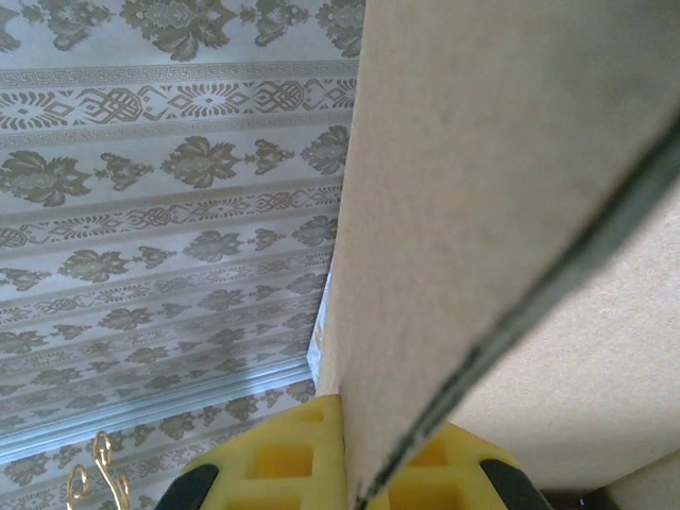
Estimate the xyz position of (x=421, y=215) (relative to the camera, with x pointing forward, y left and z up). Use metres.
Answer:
(0.066, -0.012, 0.006)

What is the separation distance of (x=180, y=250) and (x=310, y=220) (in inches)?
6.43

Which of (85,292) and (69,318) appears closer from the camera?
(85,292)

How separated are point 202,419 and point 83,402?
229mm

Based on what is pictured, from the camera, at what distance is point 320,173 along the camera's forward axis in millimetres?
464

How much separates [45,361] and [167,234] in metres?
0.335

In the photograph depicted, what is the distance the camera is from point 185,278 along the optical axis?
1.812 feet

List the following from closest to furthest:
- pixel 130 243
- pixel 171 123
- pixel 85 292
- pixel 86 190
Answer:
pixel 171 123 → pixel 86 190 → pixel 130 243 → pixel 85 292

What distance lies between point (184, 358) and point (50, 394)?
0.221m

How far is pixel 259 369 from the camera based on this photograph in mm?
922

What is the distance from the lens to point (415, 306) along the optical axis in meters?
0.063

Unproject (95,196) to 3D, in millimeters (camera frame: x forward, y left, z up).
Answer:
(391, 236, 56)

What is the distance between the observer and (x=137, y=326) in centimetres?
61.5

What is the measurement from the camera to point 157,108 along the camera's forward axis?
13.29 inches

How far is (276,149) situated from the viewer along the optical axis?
16.30 inches

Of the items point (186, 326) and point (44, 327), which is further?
point (186, 326)

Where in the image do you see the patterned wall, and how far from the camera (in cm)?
[160, 159], 38.1 cm

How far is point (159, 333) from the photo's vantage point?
2.141 ft
